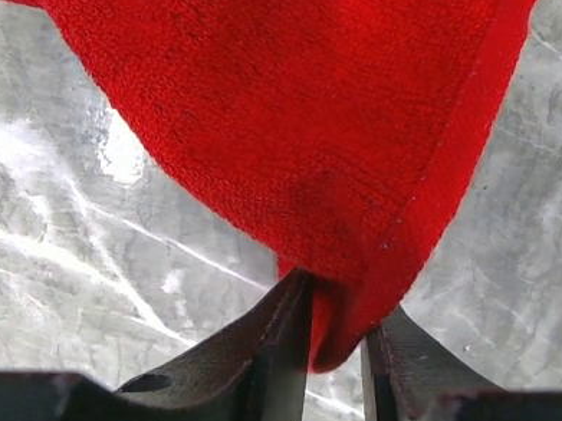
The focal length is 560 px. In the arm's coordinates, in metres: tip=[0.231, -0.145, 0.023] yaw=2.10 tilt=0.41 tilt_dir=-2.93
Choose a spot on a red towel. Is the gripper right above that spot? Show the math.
Red towel: pixel (303, 33)
Spot straight below the gripper: (335, 283)
Gap right in the image: about -0.005 m
Gap up in the image: about 0.062 m
Image right, in the arm's axes = (cos(yaw), sin(yaw)) = (cos(2.10), sin(2.10)) = (-0.505, 0.863)
Image up, in the arm's axes = (-sin(yaw), cos(yaw)) = (-0.863, -0.505)
Move = gap right * image right + gap up * image up = -0.005 * (-0.505, 0.863) + 0.062 * (-0.863, -0.505) = (-0.051, -0.036) m
Goal = tip + move = (0.231, -0.145) + (-0.051, -0.036) = (0.180, -0.181) m
Length of the move = sqrt((-0.051)^2 + (-0.036)^2) = 0.062 m
Lined up (within 0.02 m)? 0.062 >= 0.02, so no
